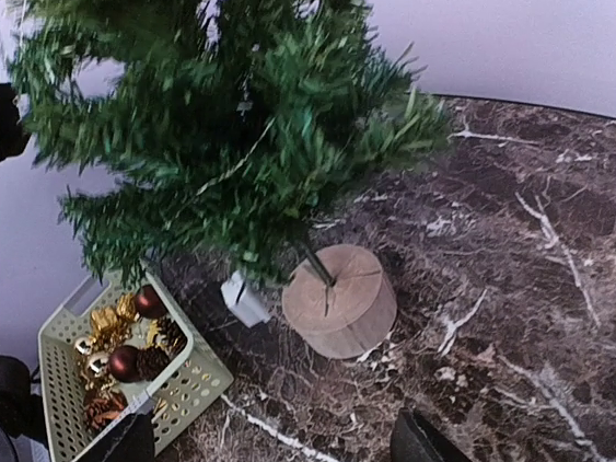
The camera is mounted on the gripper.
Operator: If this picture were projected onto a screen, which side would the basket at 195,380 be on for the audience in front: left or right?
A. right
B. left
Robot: B.
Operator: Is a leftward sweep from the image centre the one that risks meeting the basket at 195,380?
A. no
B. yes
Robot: B.
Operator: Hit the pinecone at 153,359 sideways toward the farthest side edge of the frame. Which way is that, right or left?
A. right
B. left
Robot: A.
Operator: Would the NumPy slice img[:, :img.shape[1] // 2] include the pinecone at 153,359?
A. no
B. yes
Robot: B.
